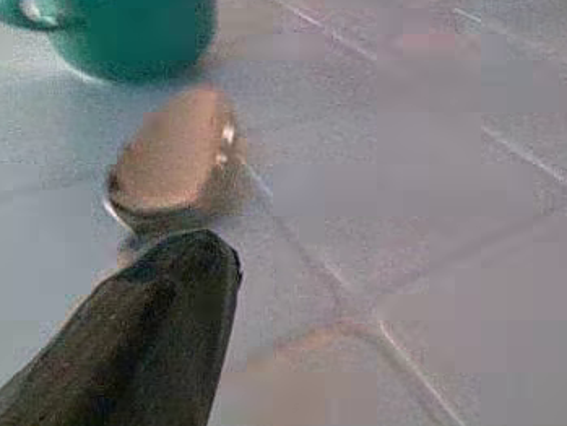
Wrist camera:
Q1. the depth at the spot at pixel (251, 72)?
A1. Close to 13 inches.

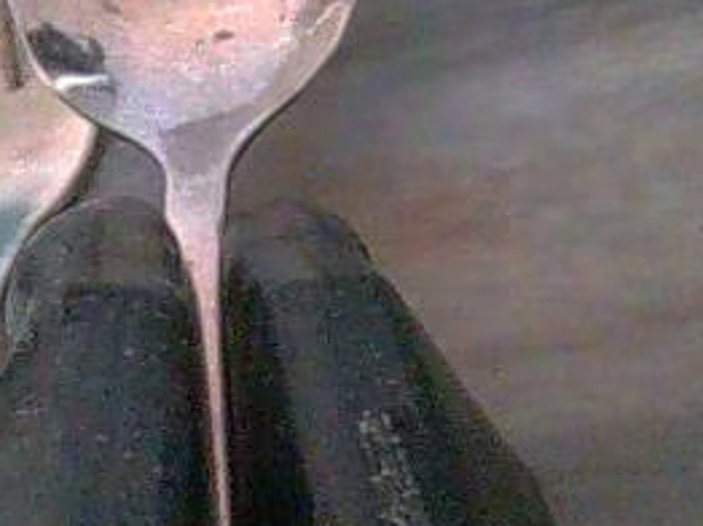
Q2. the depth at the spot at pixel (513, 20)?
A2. Close to 5 inches.

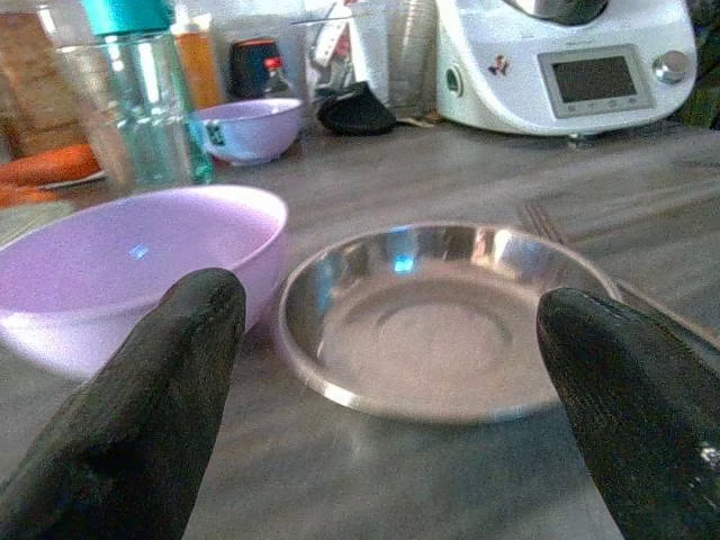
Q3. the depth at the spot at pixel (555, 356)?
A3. Close to 4 inches.

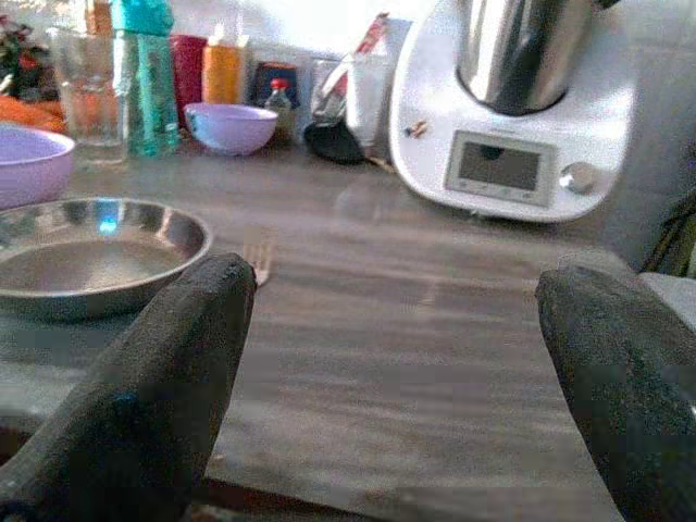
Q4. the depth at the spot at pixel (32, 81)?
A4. Close to 28 inches.

